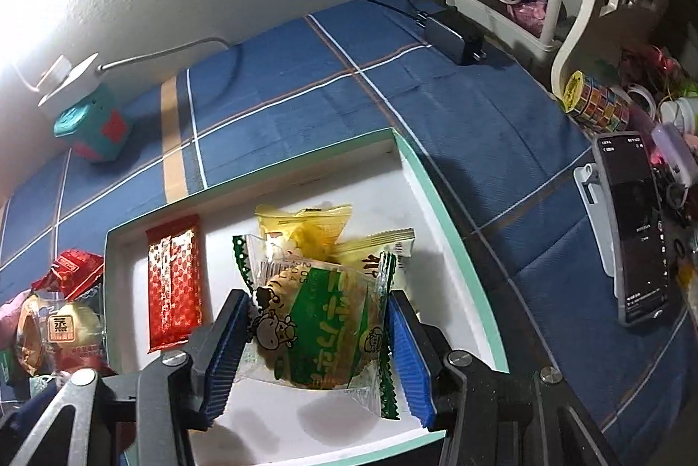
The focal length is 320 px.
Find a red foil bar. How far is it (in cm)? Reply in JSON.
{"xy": [175, 295], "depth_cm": 24.8}
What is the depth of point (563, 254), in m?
0.209
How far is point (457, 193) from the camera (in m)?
0.255
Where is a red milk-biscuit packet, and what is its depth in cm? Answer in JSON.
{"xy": [76, 269], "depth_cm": 25.8}
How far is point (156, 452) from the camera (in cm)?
4.4
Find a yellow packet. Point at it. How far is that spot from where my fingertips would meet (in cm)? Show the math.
Where the fingertips would meet: pixel (315, 300), depth ≈ 12.9 cm
Yellow packet: pixel (308, 234), depth ≈ 22.2 cm
Forward = object depth − fingertip depth = 22.2 − 12.9 = 9.3 cm
Right of the fingertips ≈ -0.4 cm
Down from the fingertips ≈ -2.1 cm
Total distance = √(forward² + right² + down²) = √(9.3² + (-0.4)² + (-2.1)²) = 9.5 cm
